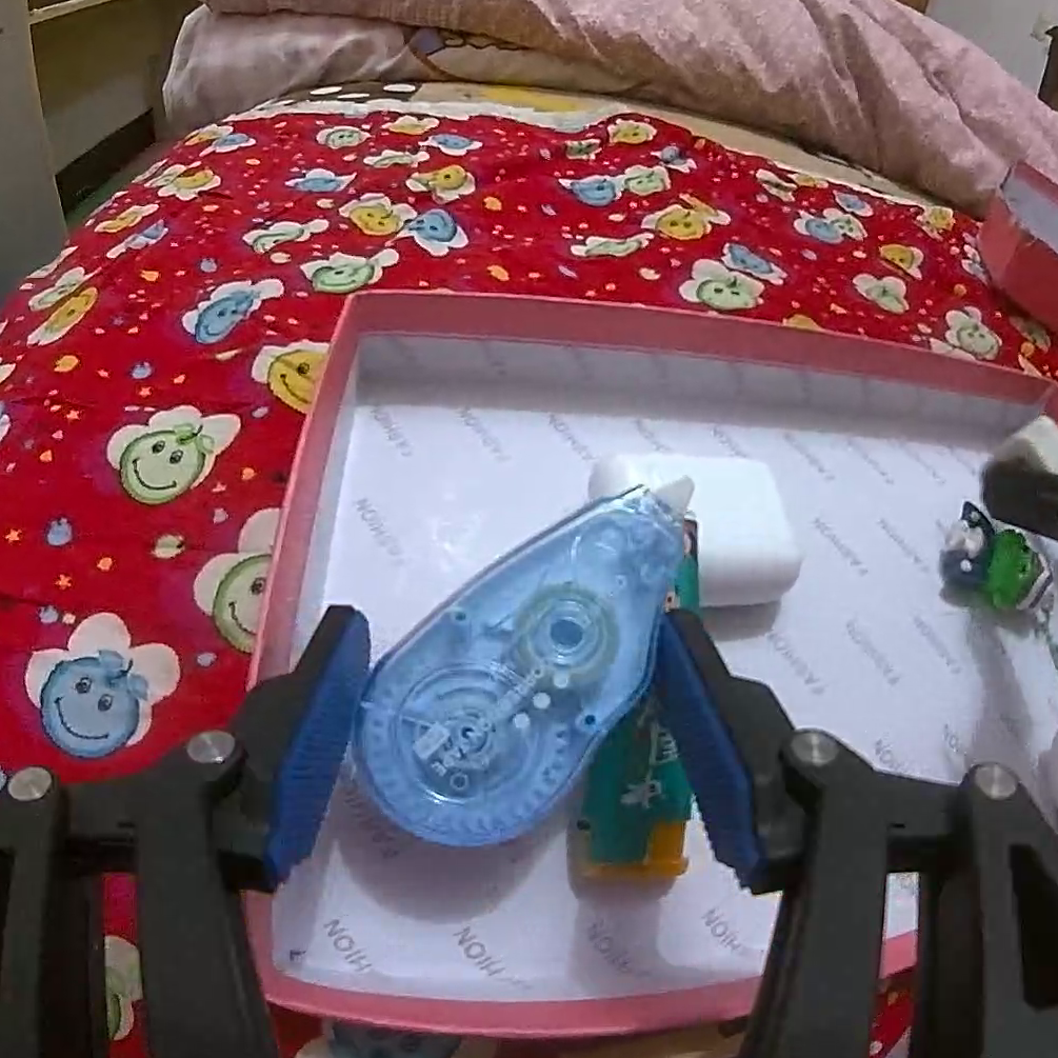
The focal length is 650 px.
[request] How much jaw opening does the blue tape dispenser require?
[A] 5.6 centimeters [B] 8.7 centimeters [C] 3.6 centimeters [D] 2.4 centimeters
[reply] C
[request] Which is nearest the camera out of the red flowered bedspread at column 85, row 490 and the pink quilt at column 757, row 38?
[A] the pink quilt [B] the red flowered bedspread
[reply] B
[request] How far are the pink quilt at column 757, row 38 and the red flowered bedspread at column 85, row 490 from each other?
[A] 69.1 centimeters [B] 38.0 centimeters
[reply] A
